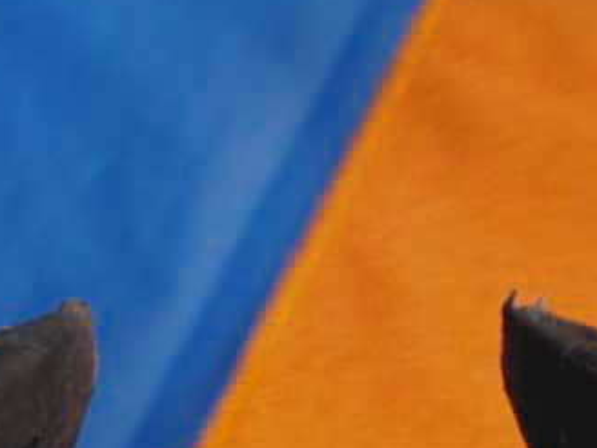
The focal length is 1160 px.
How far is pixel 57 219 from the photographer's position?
0.284 m

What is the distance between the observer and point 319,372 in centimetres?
27.1

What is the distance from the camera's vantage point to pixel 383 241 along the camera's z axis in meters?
0.290

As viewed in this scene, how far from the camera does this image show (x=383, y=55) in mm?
320

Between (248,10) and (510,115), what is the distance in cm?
7.7

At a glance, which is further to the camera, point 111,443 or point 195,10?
point 195,10

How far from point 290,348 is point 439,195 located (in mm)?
58

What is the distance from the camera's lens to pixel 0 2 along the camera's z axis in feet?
1.039

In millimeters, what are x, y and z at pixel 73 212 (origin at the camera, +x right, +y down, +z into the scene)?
(-56, -3, 285)

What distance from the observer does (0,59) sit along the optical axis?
1.007 feet

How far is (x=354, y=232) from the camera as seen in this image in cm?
29.1

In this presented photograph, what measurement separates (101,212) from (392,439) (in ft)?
0.297

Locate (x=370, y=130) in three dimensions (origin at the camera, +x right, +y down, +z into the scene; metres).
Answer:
(0.019, -0.025, 0.307)

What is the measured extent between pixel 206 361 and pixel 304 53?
3.76 inches

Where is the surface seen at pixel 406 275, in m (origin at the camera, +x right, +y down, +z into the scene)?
(0.027, 0.013, 0.286)

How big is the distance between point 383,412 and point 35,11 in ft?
0.476

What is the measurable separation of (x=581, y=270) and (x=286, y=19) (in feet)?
0.346

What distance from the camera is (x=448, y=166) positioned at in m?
0.303

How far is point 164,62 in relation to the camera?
31.2cm
